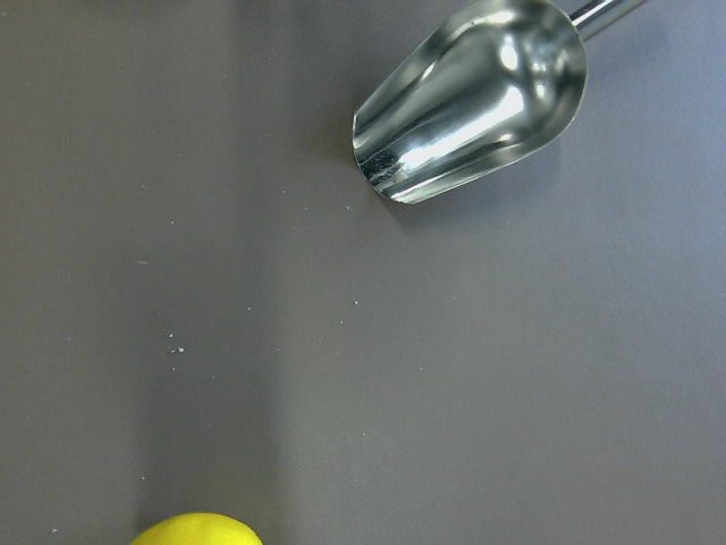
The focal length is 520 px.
How far away does the metal scoop near (x=478, y=102) sit from the point where this was shot (m)? Tell me briefly.
=> Maybe 0.326 m.
In this picture, how far from the camera is the spot at pixel (x=3, y=452) (m)? Tell me briefly.
=> The spot at pixel (x=3, y=452) sits about 0.338 m away.
Is the spot at pixel (x=680, y=115) nearer than 0.2 m to the camera or not? (Y/N)
=> N
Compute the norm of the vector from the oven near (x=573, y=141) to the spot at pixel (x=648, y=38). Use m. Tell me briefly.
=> I don't see any oven in this image.
